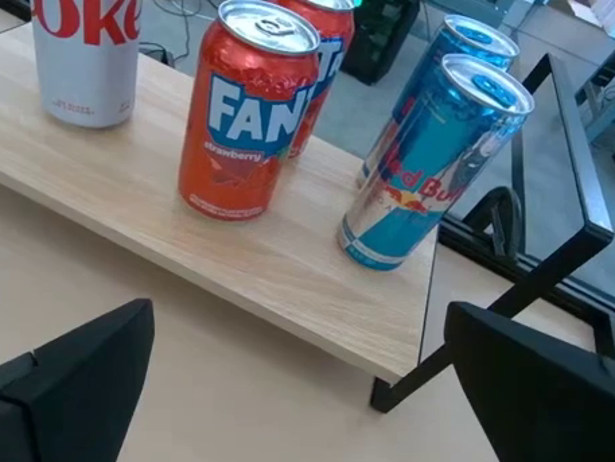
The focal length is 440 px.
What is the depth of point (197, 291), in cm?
30.6
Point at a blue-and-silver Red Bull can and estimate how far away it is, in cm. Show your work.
Location: (428, 160)
Edges: (343, 249), (497, 68)
Span in pixels = sqrt((497 - 343)^2 + (249 - 68)^2) = 238 px
Real span ≈ 13.9 cm
Distance from the camera = focal length * real span / span in pixels = 440 * 13.9 / 238 = 25.7 cm
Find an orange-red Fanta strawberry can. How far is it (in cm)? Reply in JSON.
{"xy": [240, 115], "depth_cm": 22.2}
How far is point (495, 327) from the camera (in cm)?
8.8
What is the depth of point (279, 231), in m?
0.300
